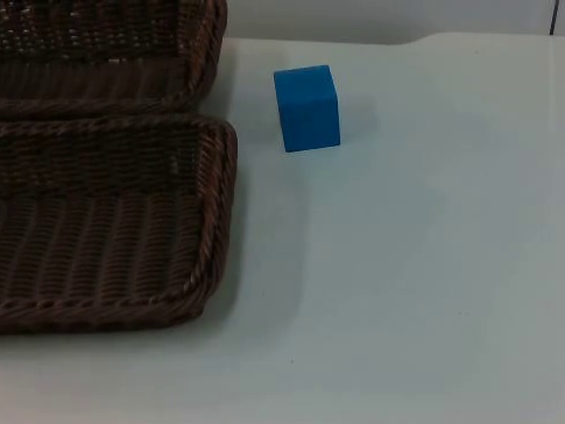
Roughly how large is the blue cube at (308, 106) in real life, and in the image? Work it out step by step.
Physical span ~ 6.6 cm
Edges: (303, 69), (314, 148)
Span in the image = sqrt((314 - 303)**2 + (148 - 69)**2) = 80 px
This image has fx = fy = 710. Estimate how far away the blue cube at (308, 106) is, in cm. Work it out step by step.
Depth = focal length * physical span / span in the image = 710 * 6.6 / 80 = 58.6 cm
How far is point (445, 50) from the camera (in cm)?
71.2
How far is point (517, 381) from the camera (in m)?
0.456
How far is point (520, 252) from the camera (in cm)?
53.0
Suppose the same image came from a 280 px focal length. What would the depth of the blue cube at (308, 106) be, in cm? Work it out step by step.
Depth = focal length * physical span / span in the image = 280 * 6.6 / 80 = 23.1 cm
